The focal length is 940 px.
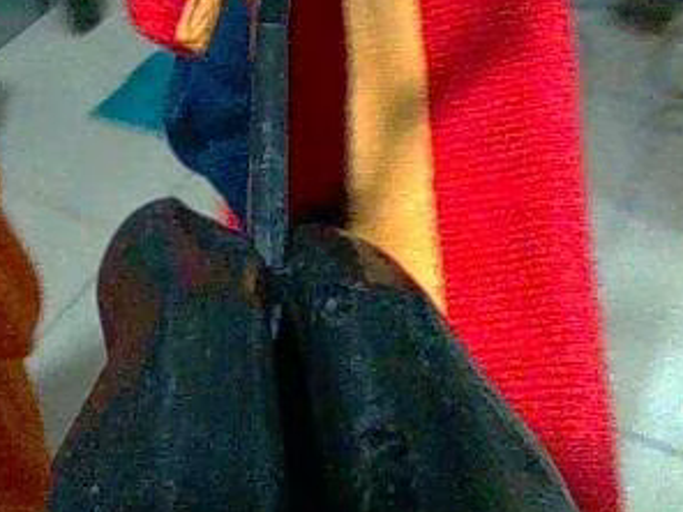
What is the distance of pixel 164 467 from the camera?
0.200 ft

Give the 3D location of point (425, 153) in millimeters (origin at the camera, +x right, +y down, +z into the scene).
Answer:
(11, -14, 130)

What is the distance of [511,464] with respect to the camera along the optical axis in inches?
2.59

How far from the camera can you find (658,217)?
3.659 ft

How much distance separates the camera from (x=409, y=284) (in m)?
0.079

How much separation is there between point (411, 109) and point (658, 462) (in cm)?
87.2

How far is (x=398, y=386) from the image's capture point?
0.068 metres

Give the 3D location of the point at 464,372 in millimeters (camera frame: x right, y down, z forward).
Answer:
(9, 8, 72)

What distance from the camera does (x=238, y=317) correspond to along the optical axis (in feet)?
0.243

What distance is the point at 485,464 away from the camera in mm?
65

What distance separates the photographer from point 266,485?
0.062m

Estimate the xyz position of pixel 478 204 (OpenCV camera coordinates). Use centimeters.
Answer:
(1.8, -0.7, 12.7)

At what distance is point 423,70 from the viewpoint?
13.1 cm
